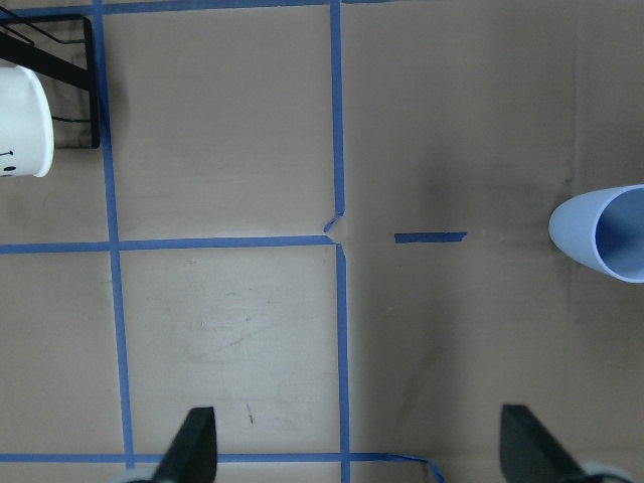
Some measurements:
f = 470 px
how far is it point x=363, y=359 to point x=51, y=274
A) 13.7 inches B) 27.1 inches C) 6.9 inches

A)

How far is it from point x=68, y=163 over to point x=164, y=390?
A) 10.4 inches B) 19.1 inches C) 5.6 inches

A)

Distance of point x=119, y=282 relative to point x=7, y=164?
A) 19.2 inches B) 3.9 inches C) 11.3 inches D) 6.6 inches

D)

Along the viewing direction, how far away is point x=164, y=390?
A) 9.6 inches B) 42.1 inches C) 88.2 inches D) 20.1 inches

D)

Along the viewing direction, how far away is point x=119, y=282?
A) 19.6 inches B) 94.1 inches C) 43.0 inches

A)

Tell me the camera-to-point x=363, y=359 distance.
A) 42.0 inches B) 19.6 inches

B)

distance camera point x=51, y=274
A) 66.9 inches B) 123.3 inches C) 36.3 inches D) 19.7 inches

D)

